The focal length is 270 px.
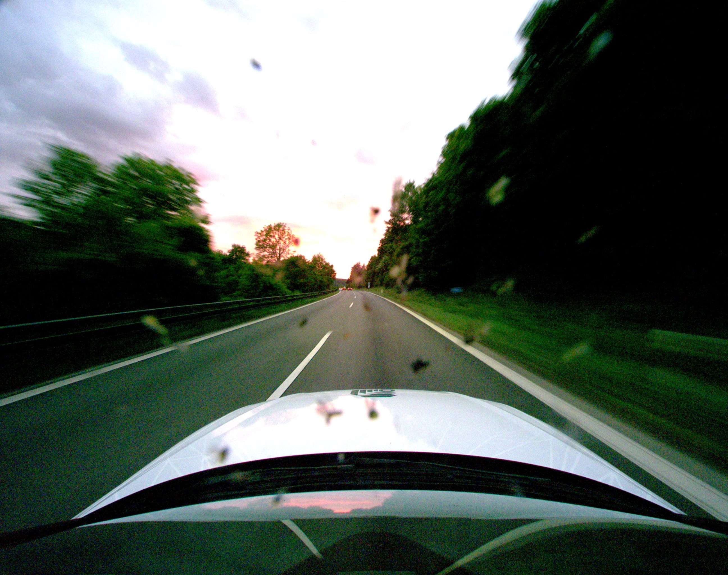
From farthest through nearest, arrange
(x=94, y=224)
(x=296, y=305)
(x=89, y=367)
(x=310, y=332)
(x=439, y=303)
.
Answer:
(x=296, y=305)
(x=439, y=303)
(x=94, y=224)
(x=310, y=332)
(x=89, y=367)

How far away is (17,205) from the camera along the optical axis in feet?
54.9

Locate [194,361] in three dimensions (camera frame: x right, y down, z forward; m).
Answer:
(-3.68, 1.58, 5.74)

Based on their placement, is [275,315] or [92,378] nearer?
[92,378]

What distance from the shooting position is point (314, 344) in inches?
282

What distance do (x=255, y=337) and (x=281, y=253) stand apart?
60.8 metres

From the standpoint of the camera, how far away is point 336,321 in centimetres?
1182

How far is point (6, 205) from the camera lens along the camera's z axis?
574 inches

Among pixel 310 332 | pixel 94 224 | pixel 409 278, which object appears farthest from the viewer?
pixel 409 278

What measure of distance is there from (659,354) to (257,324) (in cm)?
1176

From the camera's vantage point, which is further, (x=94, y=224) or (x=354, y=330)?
(x=94, y=224)

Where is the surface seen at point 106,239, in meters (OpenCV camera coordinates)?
(-11.24, -1.98, 11.67)

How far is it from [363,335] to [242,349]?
11.1 ft

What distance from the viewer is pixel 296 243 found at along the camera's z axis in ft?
214

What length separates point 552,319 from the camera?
8384mm

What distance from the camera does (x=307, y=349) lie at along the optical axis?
6.59 metres

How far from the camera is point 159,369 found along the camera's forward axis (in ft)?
17.0

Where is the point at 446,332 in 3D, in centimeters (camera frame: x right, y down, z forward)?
(249, 148, 875)

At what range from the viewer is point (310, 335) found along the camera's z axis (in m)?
8.53

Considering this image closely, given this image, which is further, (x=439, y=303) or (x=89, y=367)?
(x=439, y=303)

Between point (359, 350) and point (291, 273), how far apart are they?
173 feet

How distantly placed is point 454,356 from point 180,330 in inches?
334

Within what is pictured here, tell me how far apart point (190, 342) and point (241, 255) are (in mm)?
73352
